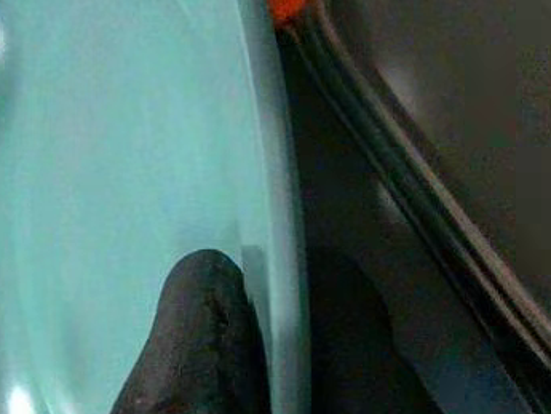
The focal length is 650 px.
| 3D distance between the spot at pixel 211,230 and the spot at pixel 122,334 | 51 mm |
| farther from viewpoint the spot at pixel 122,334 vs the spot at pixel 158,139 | the spot at pixel 122,334 |
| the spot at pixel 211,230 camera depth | 109 mm |
